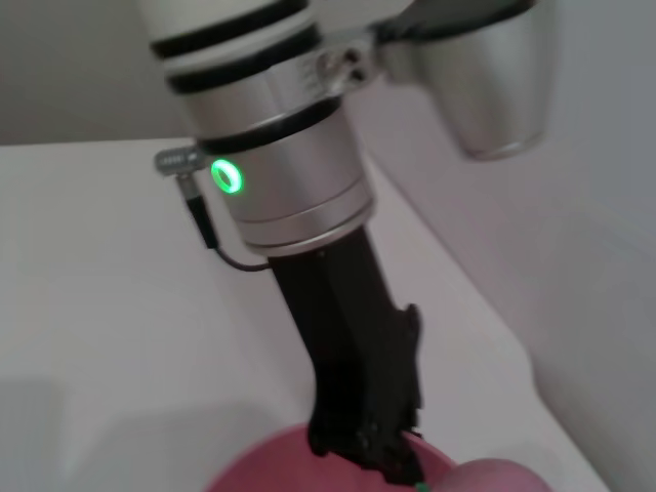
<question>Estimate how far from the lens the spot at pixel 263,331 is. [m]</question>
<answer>0.524m</answer>
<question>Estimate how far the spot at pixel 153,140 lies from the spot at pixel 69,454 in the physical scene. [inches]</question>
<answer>15.8in</answer>
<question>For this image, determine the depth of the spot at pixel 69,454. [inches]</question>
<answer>16.3in</answer>
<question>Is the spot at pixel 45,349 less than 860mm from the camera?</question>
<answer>yes</answer>
